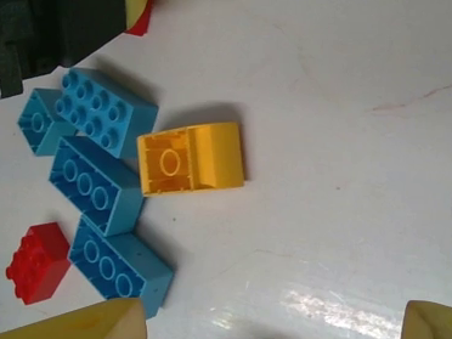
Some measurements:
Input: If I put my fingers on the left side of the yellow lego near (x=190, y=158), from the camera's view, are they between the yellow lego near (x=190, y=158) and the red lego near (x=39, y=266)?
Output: yes
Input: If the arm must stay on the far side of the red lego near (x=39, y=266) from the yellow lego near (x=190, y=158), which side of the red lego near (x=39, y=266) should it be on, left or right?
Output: left
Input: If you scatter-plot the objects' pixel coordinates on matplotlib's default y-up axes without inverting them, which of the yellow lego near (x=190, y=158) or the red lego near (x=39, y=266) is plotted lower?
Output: the yellow lego
